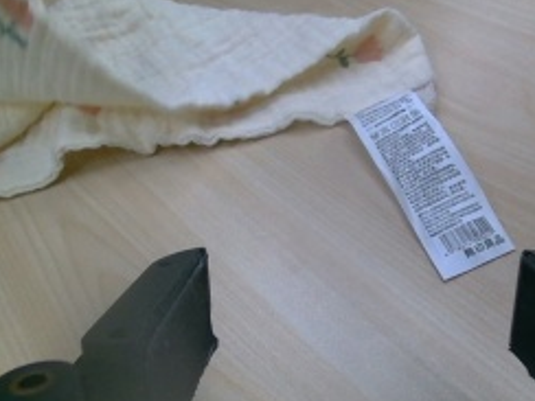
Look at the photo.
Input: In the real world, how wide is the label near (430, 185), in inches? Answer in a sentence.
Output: Measured across, the label near (430, 185) comes to 1.1 inches.
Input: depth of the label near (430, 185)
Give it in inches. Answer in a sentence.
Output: The camera sees the label near (430, 185) at a depth of 7.1 inches.
